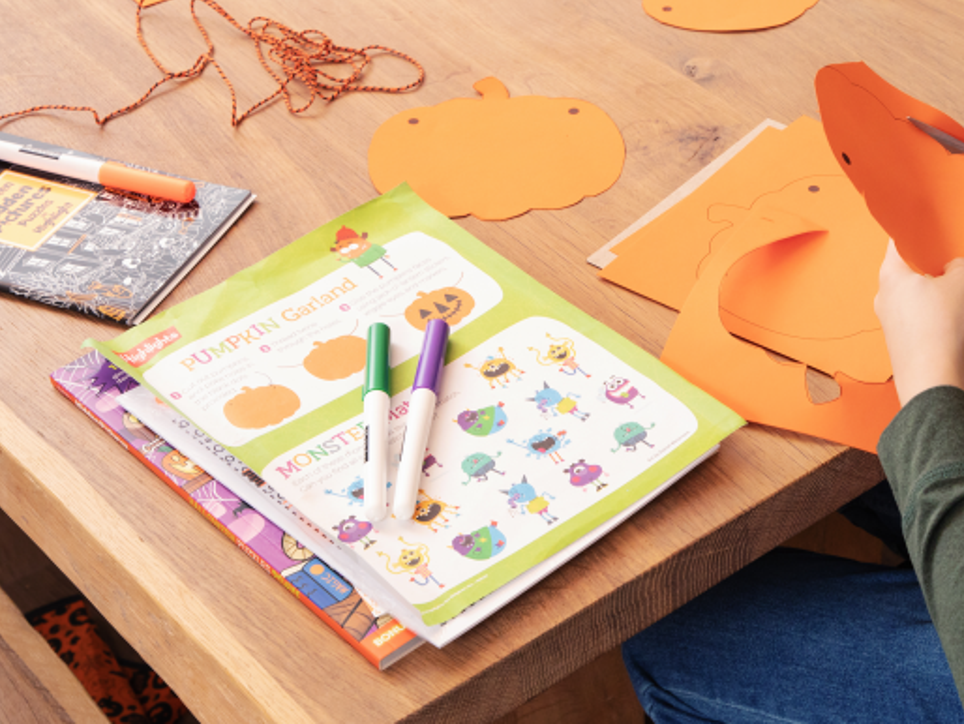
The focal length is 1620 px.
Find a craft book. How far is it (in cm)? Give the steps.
Position in the image: (496, 406)
Endpoints: (90, 344), (681, 473)
Span in the image = √((681 − 90)² + (473 − 344)²) = 605 px
Real span ≈ 30.1 cm
Distance from the camera = focal length × real span / span in the image = 1620 × 30.1 / 605 = 80.6 cm
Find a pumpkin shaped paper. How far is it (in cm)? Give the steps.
Position in the image: (499, 152)
Endpoints: (368, 156), (625, 150)
Span in the image = √((625 − 368)² + (156 − 150)²) = 257 px
Real span ≈ 15.3 cm
Distance from the camera = focal length × real span / span in the image = 1620 × 15.3 / 257 = 96.4 cm
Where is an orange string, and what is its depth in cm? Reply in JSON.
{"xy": [272, 59], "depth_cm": 103.2}
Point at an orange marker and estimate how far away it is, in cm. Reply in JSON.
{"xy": [87, 169], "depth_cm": 92.8}
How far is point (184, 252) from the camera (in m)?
0.883
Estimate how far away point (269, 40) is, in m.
1.047
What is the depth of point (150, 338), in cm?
82.6
